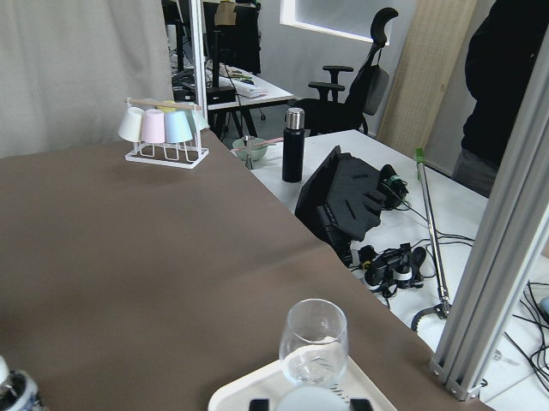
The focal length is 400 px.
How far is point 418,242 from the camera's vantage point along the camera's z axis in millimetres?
1045

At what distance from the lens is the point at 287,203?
1220mm

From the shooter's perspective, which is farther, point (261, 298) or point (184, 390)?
point (261, 298)

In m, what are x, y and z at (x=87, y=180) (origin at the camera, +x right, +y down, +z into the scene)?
(-0.529, -0.068, 1.114)

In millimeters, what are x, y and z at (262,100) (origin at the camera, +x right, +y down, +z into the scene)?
(-75, -575, 2193)

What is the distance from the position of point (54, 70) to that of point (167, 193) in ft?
3.510

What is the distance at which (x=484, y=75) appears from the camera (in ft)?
3.879

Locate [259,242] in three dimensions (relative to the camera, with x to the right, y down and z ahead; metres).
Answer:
(-0.035, 0.085, 0.871)

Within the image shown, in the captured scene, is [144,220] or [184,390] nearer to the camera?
[184,390]

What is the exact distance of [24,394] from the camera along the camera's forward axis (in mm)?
368

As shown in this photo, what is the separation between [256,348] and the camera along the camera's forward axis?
2.065ft

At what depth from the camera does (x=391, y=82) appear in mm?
2801

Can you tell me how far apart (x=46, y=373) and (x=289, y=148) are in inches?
35.79

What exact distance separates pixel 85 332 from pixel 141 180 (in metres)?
0.551

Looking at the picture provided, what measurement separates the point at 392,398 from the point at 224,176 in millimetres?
754

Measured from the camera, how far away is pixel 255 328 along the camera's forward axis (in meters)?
0.664

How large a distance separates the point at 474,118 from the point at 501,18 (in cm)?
30.8

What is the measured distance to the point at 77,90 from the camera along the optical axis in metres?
1.775

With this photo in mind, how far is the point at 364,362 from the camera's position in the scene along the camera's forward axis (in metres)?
0.607

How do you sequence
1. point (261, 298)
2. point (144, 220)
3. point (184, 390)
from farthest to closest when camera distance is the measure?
point (144, 220), point (261, 298), point (184, 390)

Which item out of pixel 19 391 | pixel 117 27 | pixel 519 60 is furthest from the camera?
pixel 117 27

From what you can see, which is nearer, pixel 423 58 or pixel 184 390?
pixel 184 390

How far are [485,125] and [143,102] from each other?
3.508ft
